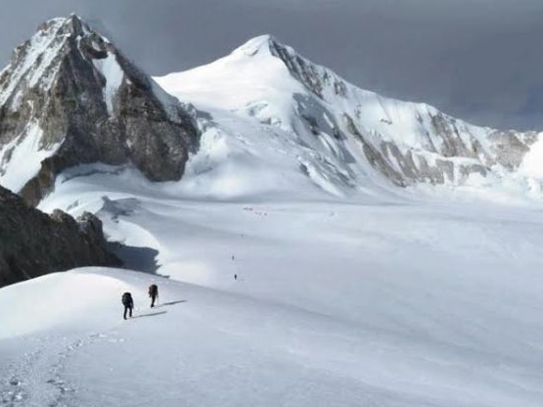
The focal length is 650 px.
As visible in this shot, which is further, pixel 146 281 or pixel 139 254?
pixel 139 254

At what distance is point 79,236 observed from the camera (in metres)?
37.5

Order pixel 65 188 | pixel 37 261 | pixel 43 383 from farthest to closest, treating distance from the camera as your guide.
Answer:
pixel 65 188 > pixel 37 261 > pixel 43 383

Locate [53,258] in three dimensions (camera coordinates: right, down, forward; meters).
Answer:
(-11.51, 2.91, 34.01)

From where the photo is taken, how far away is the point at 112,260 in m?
40.3

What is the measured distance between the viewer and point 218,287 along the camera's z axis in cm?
3150

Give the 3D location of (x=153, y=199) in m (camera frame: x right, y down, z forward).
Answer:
(-12.17, -0.45, 66.29)

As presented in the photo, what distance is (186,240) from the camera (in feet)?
146

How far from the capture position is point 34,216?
1360 inches

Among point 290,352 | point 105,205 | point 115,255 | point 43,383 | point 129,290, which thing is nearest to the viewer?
point 43,383

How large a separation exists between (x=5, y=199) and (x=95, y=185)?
1486 inches

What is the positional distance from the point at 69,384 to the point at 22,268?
863 inches

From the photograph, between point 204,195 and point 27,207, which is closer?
point 27,207

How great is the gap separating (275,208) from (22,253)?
3415 cm

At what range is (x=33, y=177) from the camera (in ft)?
236

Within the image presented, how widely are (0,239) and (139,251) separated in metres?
13.1

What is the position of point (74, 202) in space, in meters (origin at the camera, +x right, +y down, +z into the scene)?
(-18.06, -0.13, 59.21)

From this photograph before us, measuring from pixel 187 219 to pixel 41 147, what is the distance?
3239 cm

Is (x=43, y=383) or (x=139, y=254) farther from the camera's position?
(x=139, y=254)

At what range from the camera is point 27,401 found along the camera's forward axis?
368 inches

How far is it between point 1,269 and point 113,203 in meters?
24.1

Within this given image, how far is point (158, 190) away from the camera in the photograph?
7946 centimetres

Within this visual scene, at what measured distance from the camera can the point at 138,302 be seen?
20392 millimetres
